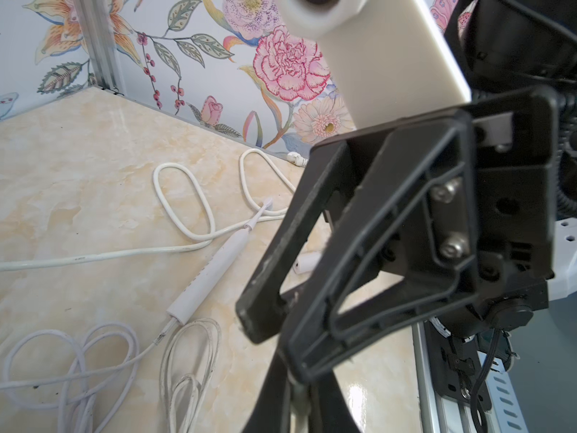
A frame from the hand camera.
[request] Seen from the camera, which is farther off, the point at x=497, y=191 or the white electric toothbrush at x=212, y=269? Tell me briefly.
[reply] The white electric toothbrush at x=212, y=269 is farther.
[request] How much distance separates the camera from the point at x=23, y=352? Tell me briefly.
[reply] Estimated at 9.4 inches.
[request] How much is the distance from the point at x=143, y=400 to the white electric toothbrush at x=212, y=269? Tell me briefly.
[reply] The distance is about 5.2 inches.
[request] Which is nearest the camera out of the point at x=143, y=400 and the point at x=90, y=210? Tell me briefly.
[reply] The point at x=143, y=400 is nearer the lens.
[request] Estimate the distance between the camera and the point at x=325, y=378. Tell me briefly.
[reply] 2.8 inches from the camera.
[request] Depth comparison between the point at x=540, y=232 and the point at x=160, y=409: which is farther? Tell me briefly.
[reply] I think the point at x=160, y=409.
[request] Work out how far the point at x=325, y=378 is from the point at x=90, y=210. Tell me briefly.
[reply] It's about 15.7 inches.
